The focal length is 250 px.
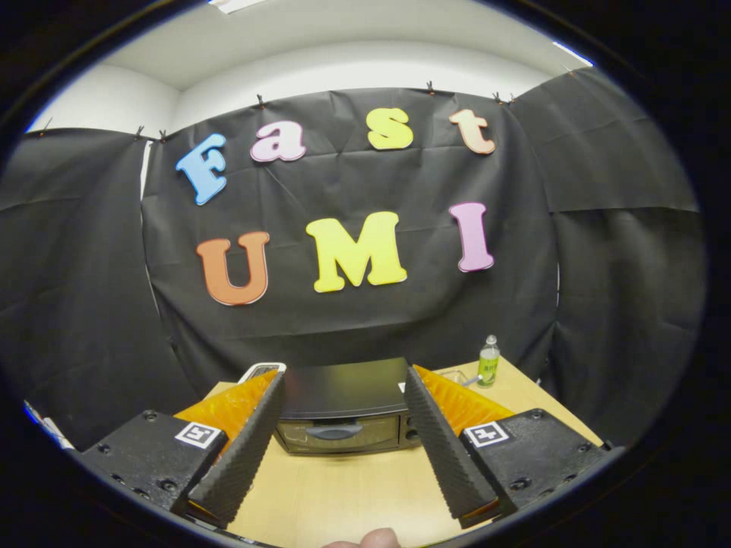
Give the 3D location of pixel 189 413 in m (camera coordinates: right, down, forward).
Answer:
(-0.081, 0.076, 0.073)

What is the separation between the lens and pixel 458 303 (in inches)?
37.82

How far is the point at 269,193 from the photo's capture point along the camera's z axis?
0.872 meters

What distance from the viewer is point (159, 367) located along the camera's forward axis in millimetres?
753

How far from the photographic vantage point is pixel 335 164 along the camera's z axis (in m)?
0.888

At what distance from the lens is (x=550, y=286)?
97.8 cm

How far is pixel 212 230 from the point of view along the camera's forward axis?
2.795 feet

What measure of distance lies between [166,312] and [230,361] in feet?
1.307

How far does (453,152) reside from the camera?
913 mm

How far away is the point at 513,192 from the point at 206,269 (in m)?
1.416

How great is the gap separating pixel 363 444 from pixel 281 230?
0.848m

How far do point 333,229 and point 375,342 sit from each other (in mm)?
526

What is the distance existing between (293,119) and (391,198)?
2.048 ft

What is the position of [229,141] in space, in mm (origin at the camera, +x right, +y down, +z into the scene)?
(-606, -704, 833)

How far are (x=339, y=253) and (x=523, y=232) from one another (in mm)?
850

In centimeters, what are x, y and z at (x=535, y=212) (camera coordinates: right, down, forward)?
(84.1, -34.4, 94.8)

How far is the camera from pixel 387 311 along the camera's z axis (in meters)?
0.935

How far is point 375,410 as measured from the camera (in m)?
0.405
